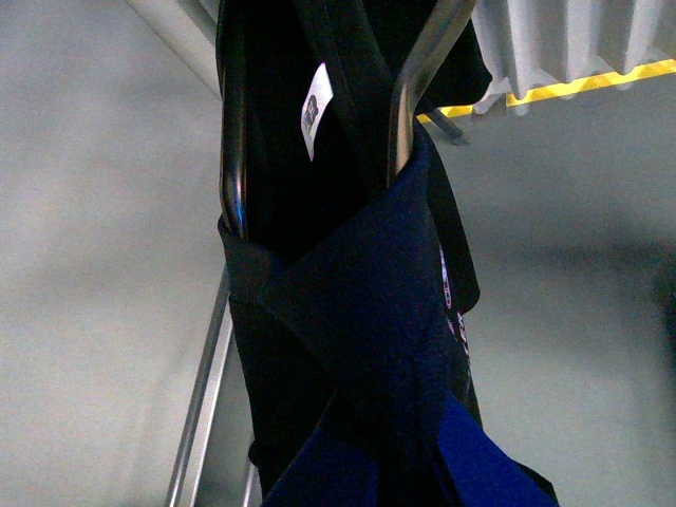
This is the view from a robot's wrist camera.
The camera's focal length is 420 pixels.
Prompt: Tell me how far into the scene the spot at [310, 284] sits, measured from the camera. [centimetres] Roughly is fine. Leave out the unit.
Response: 7

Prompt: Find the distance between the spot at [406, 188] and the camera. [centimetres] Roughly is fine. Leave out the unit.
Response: 7

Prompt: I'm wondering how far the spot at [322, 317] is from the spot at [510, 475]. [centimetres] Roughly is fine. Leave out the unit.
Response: 4

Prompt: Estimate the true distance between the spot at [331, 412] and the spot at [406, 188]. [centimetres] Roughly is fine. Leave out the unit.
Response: 4

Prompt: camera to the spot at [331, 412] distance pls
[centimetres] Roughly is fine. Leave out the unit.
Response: 7

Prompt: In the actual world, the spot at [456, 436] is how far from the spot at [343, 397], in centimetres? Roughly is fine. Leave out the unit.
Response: 2

